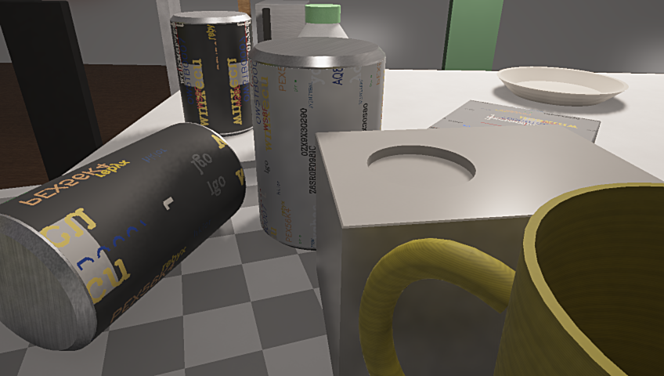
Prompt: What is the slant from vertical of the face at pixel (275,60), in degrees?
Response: 43°

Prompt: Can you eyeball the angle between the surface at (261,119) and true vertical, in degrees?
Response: 0°

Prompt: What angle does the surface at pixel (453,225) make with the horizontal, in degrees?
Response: 88°

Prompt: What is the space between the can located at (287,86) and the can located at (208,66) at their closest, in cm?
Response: 14.7 centimeters

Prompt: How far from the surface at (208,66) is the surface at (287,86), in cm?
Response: 21.4 centimeters

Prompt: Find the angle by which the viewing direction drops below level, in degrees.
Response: 27°

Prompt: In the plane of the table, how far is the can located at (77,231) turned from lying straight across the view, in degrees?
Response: 70°

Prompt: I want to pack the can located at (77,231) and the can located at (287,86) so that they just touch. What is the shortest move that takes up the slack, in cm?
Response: 0.7 centimeters

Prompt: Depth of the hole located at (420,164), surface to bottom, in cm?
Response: 0.4 centimeters

